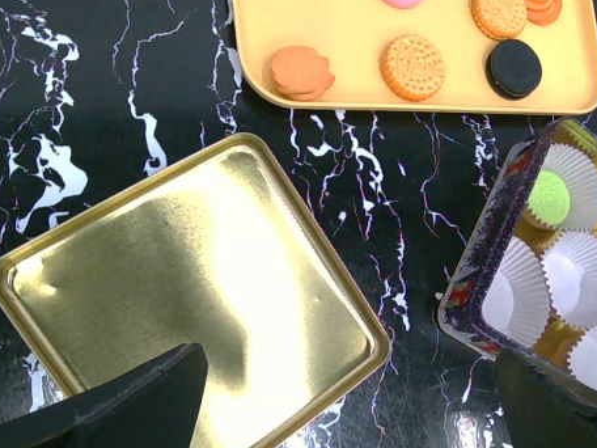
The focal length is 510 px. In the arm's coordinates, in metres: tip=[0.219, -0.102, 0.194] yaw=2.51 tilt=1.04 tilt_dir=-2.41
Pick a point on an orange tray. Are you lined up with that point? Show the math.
Orange tray: pixel (337, 16)
Spot straight below the gripper: (256, 363)
Offset right in the picture: about 0.046 m
Offset up in the picture: about 0.247 m
Picture right, in the arm's axes = (cos(yaw), sin(yaw)) = (cos(2.51), sin(2.51)) = (-0.807, 0.590)
Picture up, in the arm's axes = (-sin(yaw), cos(yaw)) = (-0.590, -0.807)
Move = offset right * picture right + offset up * picture up = 0.046 * (-0.807, 0.590) + 0.247 * (-0.590, -0.807) = (-0.183, -0.172) m
Goal = tip + move = (0.219, -0.102) + (-0.183, -0.172) = (0.036, -0.274) m
Distance to move = sqrt((-0.183)^2 + (-0.172)^2) = 0.251 m
Lined up (within 0.02 m)? 0.251 >= 0.02, so no
